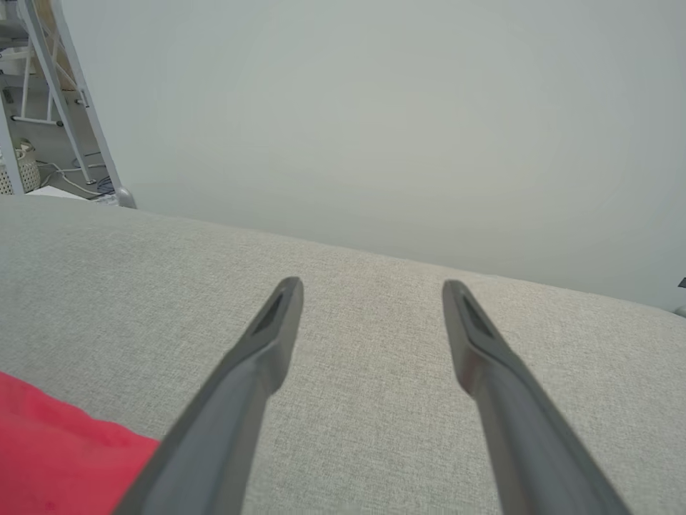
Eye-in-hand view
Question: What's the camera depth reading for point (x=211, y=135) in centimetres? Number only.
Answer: 66.8

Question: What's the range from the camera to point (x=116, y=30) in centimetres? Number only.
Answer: 60.6

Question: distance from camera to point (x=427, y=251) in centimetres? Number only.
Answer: 65.6

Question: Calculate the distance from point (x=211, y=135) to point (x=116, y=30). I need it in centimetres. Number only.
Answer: 23.0

